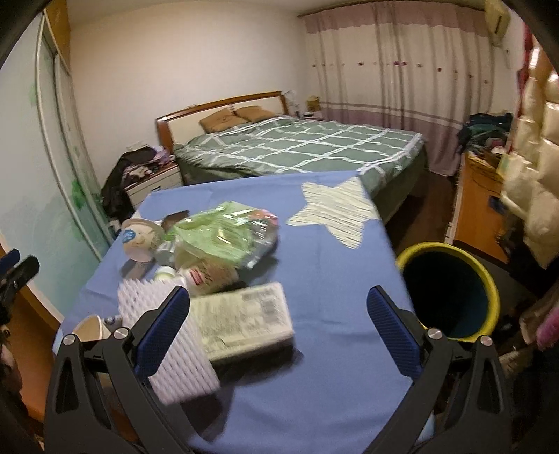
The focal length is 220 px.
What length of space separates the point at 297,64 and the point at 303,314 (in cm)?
378.6

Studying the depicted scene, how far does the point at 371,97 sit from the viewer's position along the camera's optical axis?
8.008 ft

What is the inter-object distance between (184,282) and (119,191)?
6.739 feet

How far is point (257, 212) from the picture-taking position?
341 millimetres

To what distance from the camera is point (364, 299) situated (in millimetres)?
248

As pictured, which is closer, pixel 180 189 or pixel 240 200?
pixel 240 200

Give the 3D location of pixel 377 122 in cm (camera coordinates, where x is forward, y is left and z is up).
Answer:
(257.9, -144.5, 152.6)

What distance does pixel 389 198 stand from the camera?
3.786 feet

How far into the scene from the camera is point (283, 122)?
2.424 meters

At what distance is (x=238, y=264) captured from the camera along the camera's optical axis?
0.889 ft

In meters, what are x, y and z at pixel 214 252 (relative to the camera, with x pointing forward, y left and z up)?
(0.270, 0.082, -0.031)

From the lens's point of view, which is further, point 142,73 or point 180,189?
point 142,73

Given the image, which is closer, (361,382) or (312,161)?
(361,382)

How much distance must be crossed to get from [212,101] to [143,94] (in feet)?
2.911

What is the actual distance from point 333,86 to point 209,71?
1889 millimetres

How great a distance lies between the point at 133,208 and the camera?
1763 millimetres

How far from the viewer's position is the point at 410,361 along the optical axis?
0.061 meters

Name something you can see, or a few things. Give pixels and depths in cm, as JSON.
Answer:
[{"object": "white foam netting", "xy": [184, 365], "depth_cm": 14.6}, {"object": "flat paper packet", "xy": [244, 320], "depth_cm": 21.5}]
